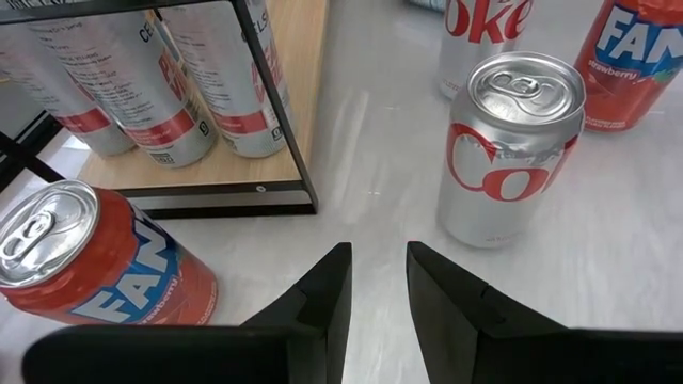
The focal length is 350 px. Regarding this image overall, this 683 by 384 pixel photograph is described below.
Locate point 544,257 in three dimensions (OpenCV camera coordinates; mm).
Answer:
(141, 43, 242)

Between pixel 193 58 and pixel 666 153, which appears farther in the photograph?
pixel 666 153

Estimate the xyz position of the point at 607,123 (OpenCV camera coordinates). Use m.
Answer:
(0.215, -0.059, 0.279)

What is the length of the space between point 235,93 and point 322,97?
0.160m

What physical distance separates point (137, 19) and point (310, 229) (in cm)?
17.7

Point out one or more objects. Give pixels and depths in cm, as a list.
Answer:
- silver Coke can [512,150]: 16.2 cm
- Fanta can [86,268]: 14.9 cm

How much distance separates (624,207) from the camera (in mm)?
254

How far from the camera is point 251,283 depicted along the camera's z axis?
261 millimetres

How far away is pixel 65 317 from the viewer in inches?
6.17

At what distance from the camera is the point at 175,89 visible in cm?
23.2

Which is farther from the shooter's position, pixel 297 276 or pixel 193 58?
pixel 297 276

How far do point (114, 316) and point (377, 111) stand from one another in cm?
27.0

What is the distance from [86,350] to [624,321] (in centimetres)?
27.5

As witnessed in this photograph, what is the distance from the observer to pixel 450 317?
69 millimetres

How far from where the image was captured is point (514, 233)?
227 millimetres

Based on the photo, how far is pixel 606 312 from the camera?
0.712ft

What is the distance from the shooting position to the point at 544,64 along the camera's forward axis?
0.175 meters
